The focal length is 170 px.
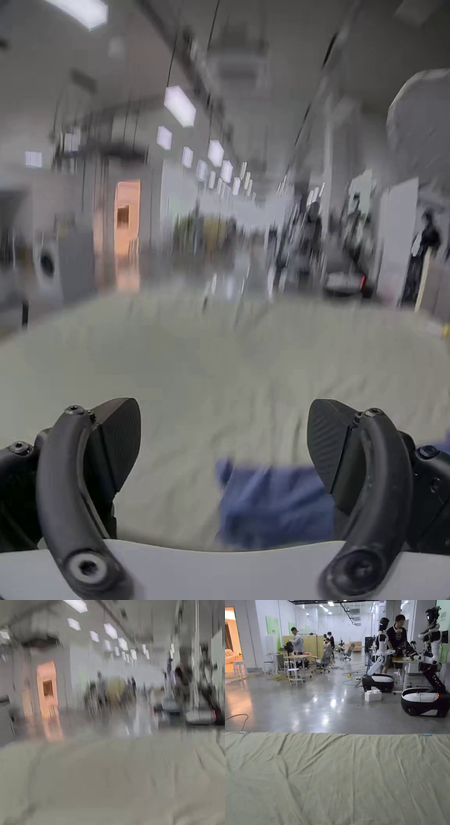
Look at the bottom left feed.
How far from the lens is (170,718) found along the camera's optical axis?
153.88 inches

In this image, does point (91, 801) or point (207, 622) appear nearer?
point (91, 801)

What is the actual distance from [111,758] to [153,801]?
0.394 meters

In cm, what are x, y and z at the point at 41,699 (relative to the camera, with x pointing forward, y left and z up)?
(776.5, 329.0, 72.9)

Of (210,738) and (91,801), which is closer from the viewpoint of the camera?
(91,801)

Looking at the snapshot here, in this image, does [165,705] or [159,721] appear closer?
[159,721]

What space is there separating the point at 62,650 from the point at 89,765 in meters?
7.794

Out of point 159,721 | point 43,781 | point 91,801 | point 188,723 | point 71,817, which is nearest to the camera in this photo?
point 71,817

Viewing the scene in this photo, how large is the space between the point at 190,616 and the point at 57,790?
8082 mm

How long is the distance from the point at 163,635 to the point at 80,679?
4.050 metres

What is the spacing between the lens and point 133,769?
2.173 ft

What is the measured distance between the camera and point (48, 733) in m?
4.490

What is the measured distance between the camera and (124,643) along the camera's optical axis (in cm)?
757.6

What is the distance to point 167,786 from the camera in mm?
495

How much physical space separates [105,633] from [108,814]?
8094 millimetres

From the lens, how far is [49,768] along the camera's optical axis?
2.643 ft

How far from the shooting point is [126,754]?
0.849m

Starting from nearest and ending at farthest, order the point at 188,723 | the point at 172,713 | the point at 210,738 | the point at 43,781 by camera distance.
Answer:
the point at 43,781 < the point at 210,738 < the point at 188,723 < the point at 172,713

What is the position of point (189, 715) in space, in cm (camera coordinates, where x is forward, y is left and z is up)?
(279.6, -132.5, -1.8)

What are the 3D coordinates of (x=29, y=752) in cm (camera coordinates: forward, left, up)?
(111.7, 58.8, -23.3)

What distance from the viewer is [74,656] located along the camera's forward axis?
771.9cm

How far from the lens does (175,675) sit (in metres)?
3.954

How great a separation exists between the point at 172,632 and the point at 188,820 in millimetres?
8147
